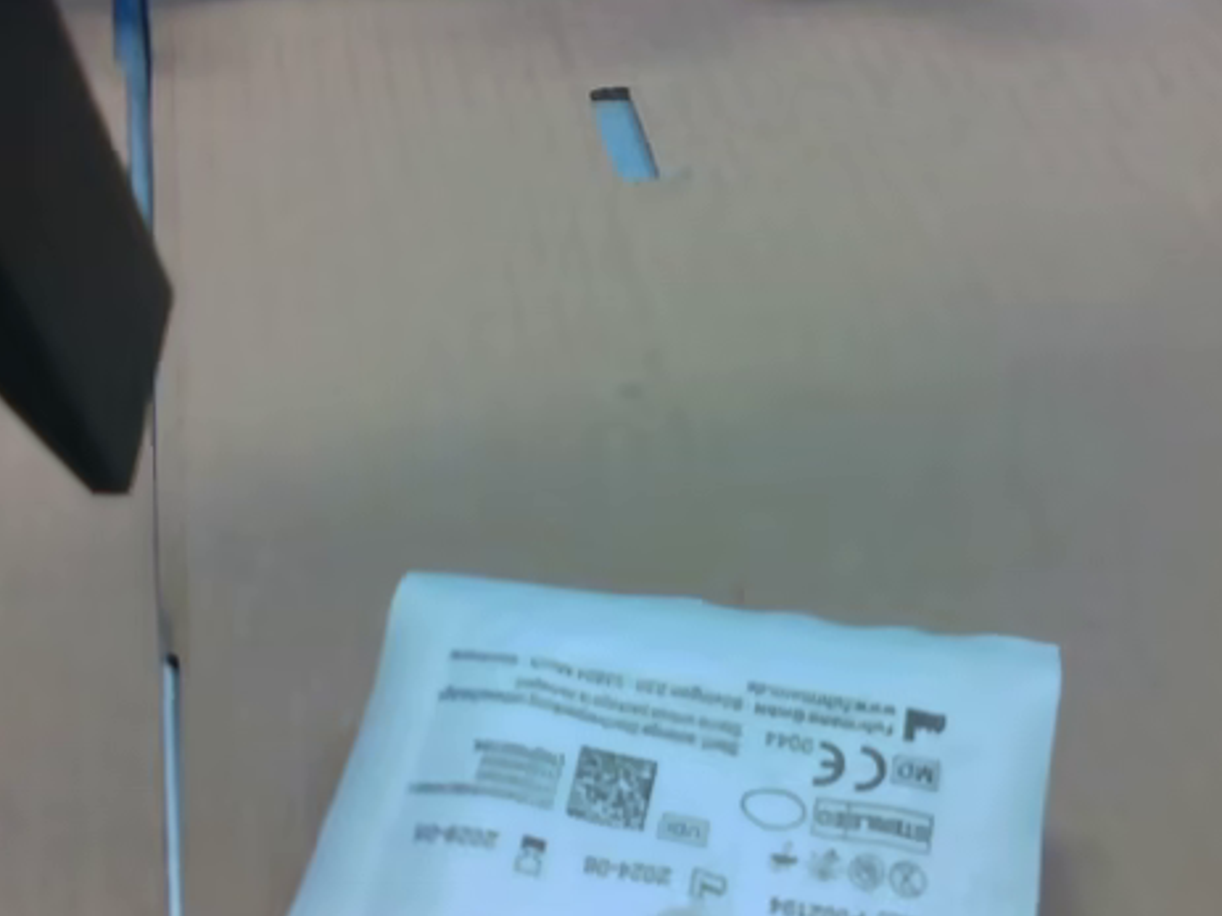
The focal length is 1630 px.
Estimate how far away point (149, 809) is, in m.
0.193
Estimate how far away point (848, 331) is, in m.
0.261
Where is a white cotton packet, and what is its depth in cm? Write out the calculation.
Location: (669, 859)
Opposite edges: (318, 848), (1036, 899)
Apparent size = √((1036 − 318)² + (899 − 848)²) = 720 px
Real size ≈ 7.2 cm
Depth = focal length × real size / apparent size = 1630 × 7.2 / 720 = 16.3 cm
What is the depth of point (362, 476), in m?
0.231
